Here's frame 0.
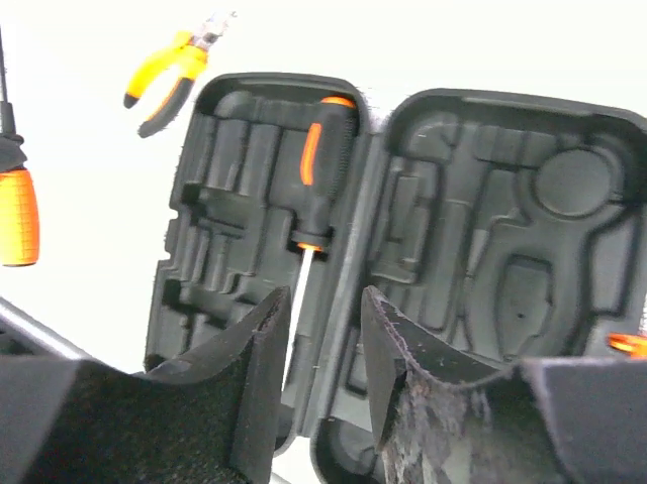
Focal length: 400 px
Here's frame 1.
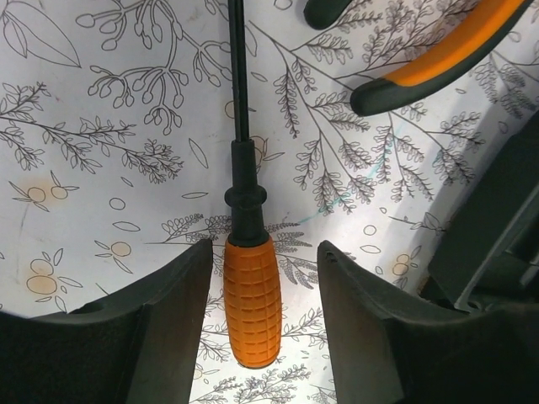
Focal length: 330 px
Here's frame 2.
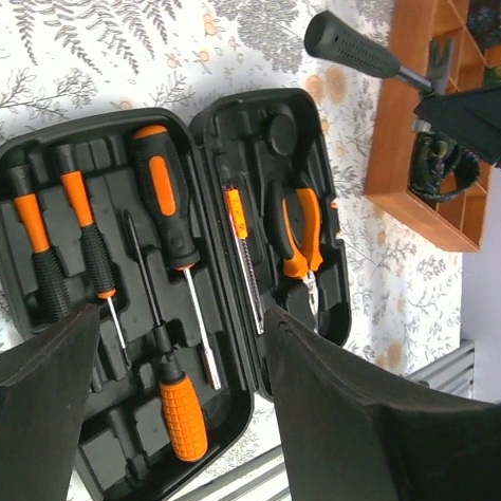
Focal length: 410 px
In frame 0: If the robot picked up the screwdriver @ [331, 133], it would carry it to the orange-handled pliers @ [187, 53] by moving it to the left in the frame.
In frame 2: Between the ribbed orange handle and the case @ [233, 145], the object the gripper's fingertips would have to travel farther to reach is the case.
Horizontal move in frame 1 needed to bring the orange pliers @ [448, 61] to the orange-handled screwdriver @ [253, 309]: left.
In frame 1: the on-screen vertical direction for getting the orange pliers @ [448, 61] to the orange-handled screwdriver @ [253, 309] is down
